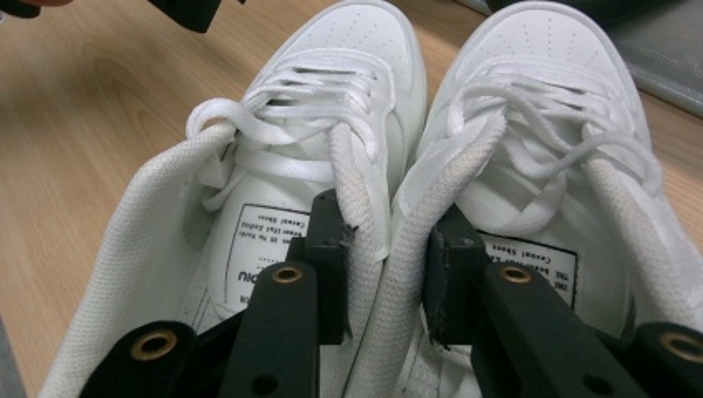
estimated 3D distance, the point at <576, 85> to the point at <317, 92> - 9.6 cm
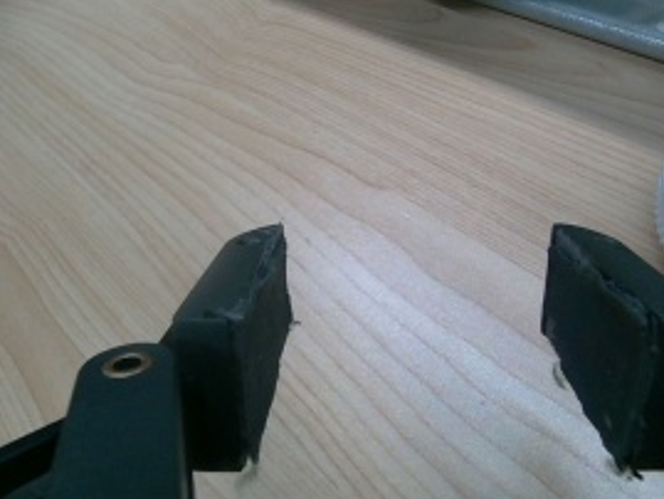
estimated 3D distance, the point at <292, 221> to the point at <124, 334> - 7.3 cm
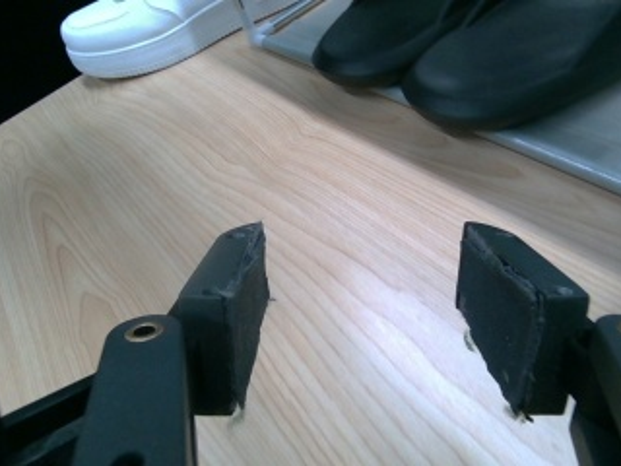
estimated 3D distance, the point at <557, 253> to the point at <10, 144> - 48.4 cm
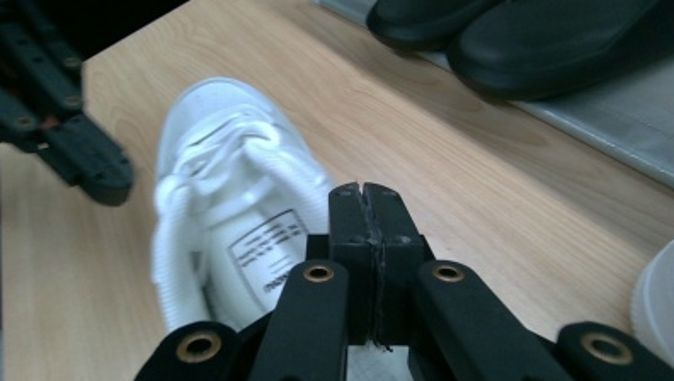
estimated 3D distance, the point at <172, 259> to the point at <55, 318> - 15.2 cm
